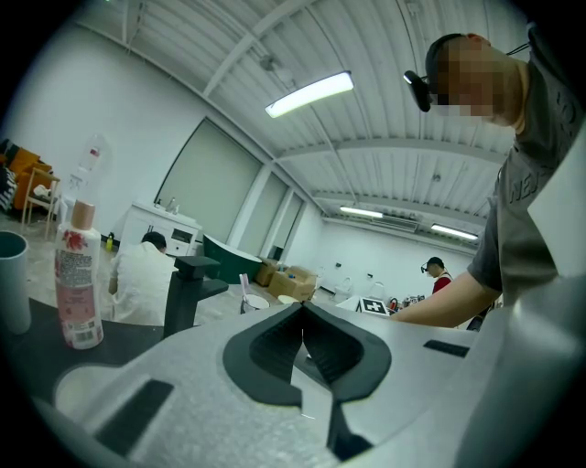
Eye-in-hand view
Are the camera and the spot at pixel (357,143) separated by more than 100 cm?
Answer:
Yes.
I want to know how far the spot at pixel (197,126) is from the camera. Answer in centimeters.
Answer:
172.3 cm.
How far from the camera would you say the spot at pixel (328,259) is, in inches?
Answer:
189.9 in.
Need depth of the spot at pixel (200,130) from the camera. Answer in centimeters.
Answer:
179.3 cm.
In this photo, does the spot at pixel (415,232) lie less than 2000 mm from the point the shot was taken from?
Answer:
No.
